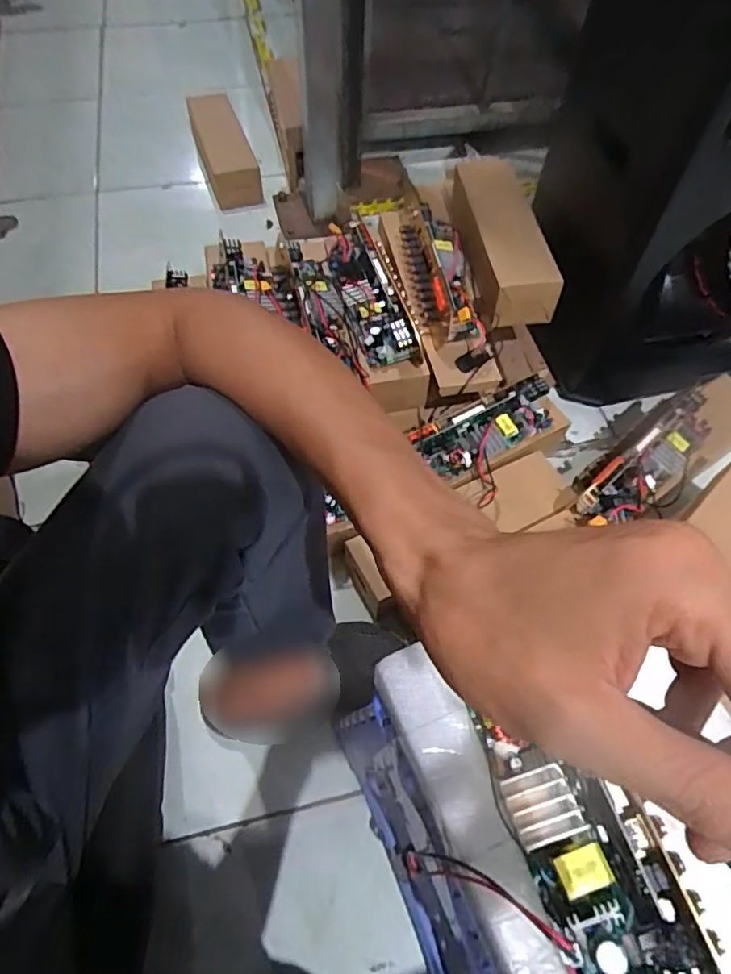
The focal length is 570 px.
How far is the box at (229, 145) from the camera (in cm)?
119.3
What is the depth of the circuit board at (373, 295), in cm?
79.5
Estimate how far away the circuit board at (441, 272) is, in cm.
83.0
